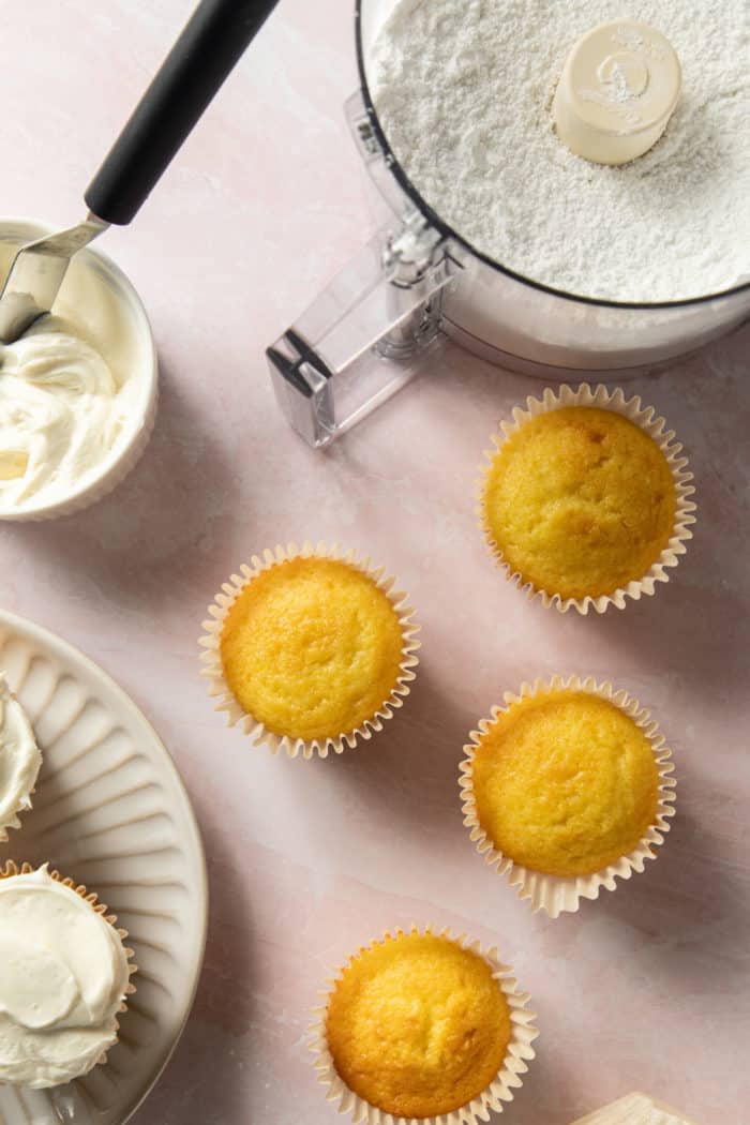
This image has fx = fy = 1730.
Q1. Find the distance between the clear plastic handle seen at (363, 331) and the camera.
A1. 50.5 cm.

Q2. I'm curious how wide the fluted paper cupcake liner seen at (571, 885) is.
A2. Just about 6.7 cm.

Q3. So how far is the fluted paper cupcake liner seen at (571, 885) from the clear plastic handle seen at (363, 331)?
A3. Best guess: 18.5 cm.

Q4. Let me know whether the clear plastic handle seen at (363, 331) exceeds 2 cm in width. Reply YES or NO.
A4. YES

